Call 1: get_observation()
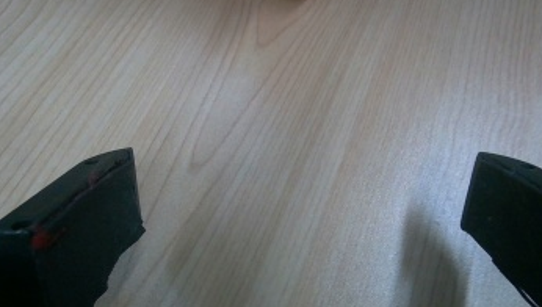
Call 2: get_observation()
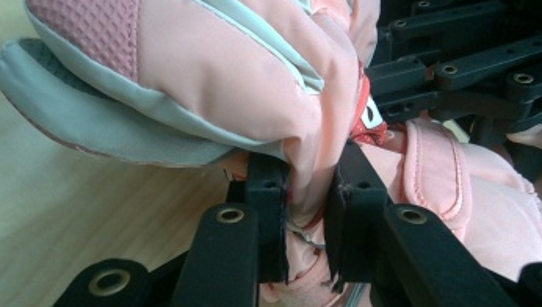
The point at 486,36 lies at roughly 14cm from the camera.
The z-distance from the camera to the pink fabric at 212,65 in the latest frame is 7cm.
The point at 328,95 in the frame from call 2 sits 8cm from the camera.
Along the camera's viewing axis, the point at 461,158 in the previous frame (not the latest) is 11cm out.
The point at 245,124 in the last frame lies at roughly 8cm from the camera.
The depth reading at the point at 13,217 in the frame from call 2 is 15cm.
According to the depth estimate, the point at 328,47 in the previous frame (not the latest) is 14cm from the camera.
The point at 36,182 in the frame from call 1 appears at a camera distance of 12cm.
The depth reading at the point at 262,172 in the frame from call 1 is 12cm.
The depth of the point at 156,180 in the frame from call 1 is 12cm.
